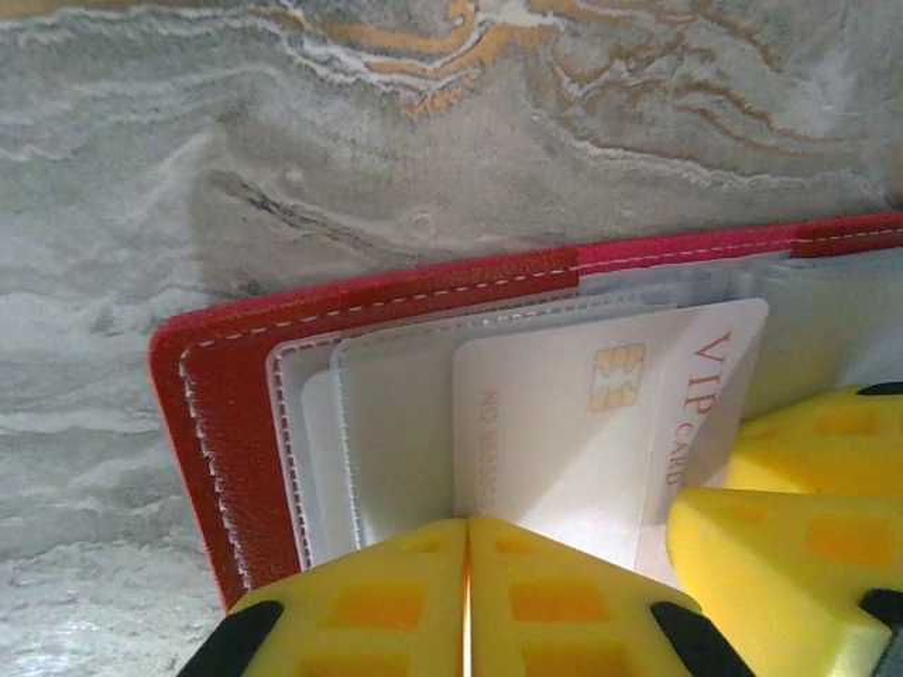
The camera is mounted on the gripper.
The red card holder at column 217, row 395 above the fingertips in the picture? Yes.
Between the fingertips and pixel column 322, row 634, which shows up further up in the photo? In the photo, the fingertips appear further up.
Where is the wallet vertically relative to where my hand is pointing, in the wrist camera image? Nudge it 29 mm up.
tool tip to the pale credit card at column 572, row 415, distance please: Estimated at 29 mm.
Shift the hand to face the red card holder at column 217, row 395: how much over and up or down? Move the gripper 32 mm left and 34 mm up.
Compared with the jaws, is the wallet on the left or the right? Easy: left.
